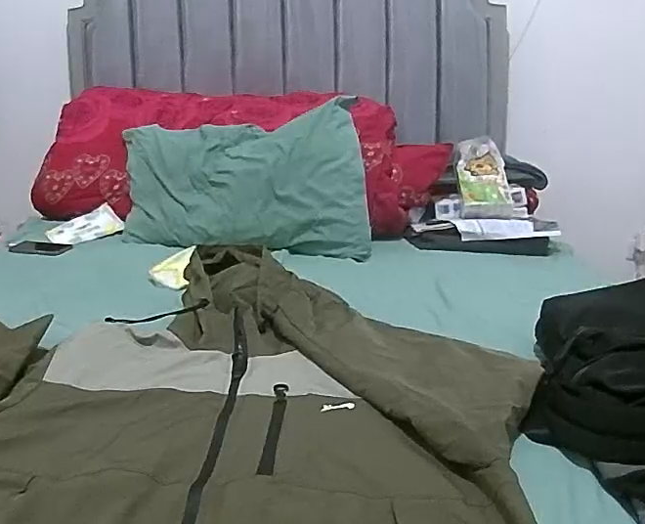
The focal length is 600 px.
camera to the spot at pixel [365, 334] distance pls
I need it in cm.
81.9 cm.

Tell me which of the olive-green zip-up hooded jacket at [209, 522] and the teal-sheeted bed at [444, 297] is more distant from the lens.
The teal-sheeted bed.

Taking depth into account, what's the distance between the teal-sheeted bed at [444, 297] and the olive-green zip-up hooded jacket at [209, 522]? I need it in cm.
70.4 cm.

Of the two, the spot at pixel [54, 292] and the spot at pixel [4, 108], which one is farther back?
The spot at pixel [4, 108].

